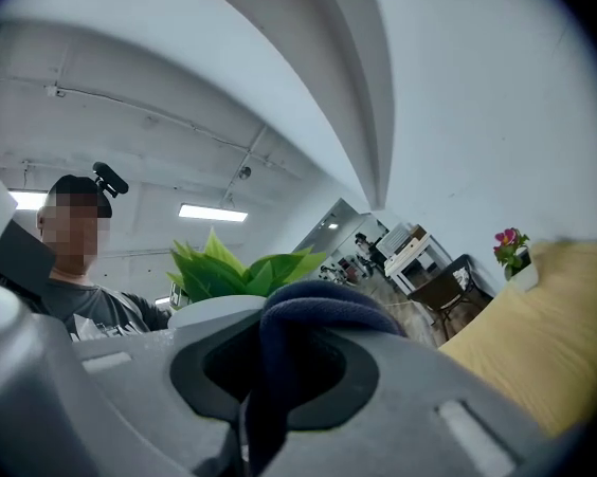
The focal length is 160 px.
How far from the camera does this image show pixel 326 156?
116.5cm

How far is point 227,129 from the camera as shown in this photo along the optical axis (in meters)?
1.606

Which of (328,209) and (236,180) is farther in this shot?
(328,209)

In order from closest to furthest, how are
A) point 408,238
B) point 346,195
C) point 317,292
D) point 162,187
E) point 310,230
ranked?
point 317,292 < point 408,238 < point 162,187 < point 346,195 < point 310,230

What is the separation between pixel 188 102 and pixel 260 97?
46.28 inches

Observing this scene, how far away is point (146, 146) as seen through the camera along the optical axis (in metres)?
1.204

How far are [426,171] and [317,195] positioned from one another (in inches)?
102.49

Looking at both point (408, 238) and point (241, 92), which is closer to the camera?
point (241, 92)

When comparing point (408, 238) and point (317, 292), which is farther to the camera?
point (408, 238)

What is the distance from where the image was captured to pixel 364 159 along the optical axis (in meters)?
0.891

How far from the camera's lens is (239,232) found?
365.3cm

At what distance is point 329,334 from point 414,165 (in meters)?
0.850

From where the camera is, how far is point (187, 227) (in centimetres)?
259.0

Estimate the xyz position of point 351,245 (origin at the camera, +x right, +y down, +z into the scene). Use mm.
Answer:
(1649, 231, 4877)

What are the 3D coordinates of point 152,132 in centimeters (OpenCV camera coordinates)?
(-159.6, -118.8, 115.8)

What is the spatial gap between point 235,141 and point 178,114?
787 mm

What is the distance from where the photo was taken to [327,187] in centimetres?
300.3

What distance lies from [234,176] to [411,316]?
126.96 inches

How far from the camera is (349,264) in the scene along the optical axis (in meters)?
4.920

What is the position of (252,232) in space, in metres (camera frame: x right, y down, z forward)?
(-1.175, -0.161, 3.983)

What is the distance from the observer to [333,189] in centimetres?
294.5

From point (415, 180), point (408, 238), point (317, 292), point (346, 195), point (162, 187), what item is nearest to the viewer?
point (317, 292)

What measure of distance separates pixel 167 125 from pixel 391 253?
2.952 metres
